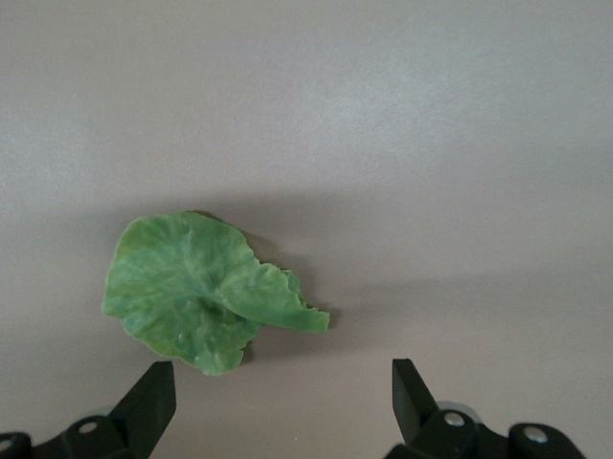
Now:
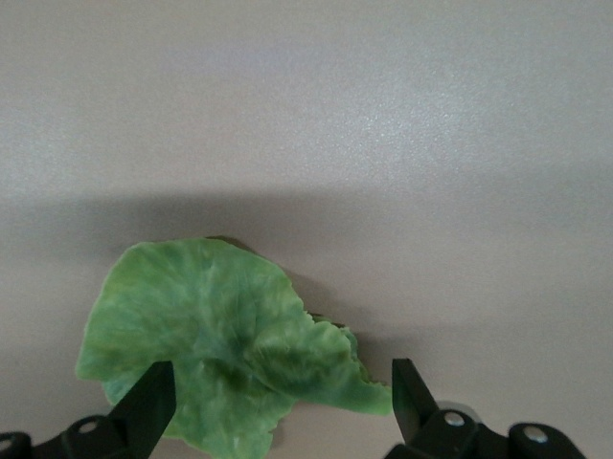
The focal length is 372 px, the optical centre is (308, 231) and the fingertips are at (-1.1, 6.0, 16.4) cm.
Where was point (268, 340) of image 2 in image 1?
[231, 280]
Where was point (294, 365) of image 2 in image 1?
[251, 297]
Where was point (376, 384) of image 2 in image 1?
[312, 309]
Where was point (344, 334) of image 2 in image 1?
[284, 272]
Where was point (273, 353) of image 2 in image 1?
[235, 289]
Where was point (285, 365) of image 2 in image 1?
[245, 298]
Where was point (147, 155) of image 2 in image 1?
[150, 148]
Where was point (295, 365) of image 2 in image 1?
[251, 297]
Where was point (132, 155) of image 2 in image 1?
[137, 149]
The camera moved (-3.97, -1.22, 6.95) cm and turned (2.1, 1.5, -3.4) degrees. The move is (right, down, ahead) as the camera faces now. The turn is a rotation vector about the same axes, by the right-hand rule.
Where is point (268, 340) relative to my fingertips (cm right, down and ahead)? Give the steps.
In image 1: (231, 280)
Lens distortion: small
With the camera's turn undone = (231, 280) rotated by (-2.1, -1.5, 3.4) degrees = (217, 289)
Parallax in x = 217 − 268 = -51 px
Pixels from centre = 217 − 308 = -91 px
Depth = (focal length × move right − pixels from centre × move ahead) ÷ parallax = (372 × (-3.97) − (-91) × 6.95) ÷ (-51) = (-1476.84 − (-632.45)) ÷ (-51) = -844.39 ÷ (-51) = 16.6 cm
Right of the camera = (x − centre x) × depth ÷ focal length = (268 − 308) × 16.6 ÷ 372 = -1.8 cm
Down from the camera = (y − centre y) × depth ÷ focal length = (340 − 231) × 16.6 ÷ 372 = 4.9 cm
Offset = (right, down, depth) − fingertips = (-1.8, 4.9, 16.6) − (-1.1, 6.0, 16.4) = (-0.7, -1.1, 0.2) cm
Between the fingers? maybe
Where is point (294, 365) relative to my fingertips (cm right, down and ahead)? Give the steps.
In image 1: (251, 297)
Lens distortion: small
With the camera's turn undone = (251, 297) rotated by (-2.1, -1.5, 3.4) degrees = (236, 308)
Parallax in x = 236 − 294 = -58 px
Pixels from centre = 236 − 308 = -72 px
Depth = (focal length × move right − pixels from centre × move ahead) ÷ parallax = (372 × (-3.97) − (-72) × 6.95) ÷ (-58) = (-1476.84 − (-500.4)) ÷ (-58) = -976.44 ÷ (-58) = 16.8 cm
Right of the camera = (x − centre x) × depth ÷ focal length = (294 − 308) × 16.8 ÷ 372 = -0.6 cm
Down from the camera = (y − centre y) × depth ÷ focal length = (365 − 231) × 16.8 ÷ 372 = 6.1 cm
Offset = (right, down, depth) − fingertips = (-0.6, 6.1, 16.8) − (-1.1, 6.0, 16.4) = (0.5, 0.1, 0.4) cm
Between the fingers? yes
